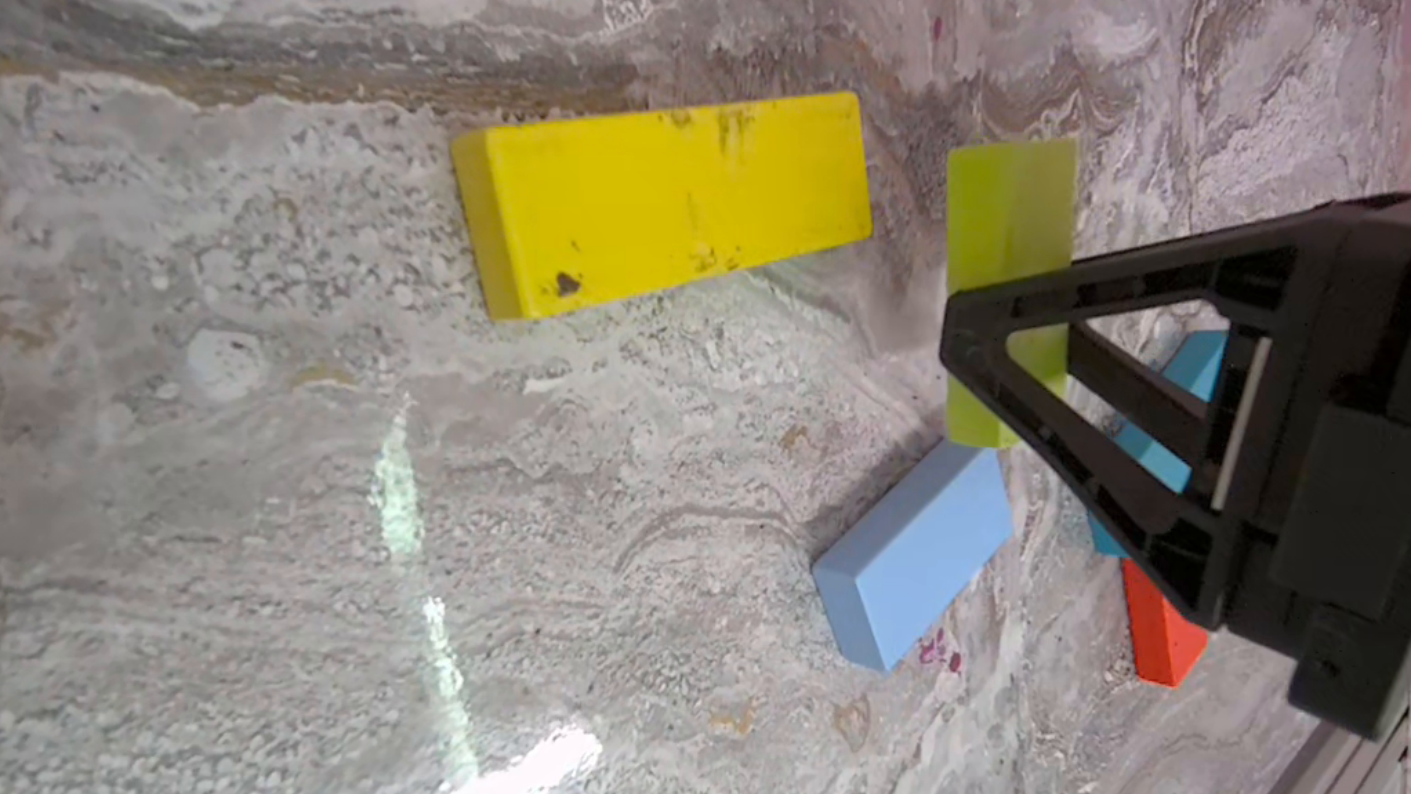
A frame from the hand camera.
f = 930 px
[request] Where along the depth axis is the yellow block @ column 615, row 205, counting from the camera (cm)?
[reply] approx. 16.3 cm
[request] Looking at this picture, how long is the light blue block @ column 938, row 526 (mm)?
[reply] approx. 62 mm
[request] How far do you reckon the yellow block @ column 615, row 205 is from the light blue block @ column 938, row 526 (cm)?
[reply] approx. 11.4 cm
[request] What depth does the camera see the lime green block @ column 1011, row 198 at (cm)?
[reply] approx. 19.0 cm
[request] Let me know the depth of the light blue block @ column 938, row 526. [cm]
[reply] approx. 23.5 cm
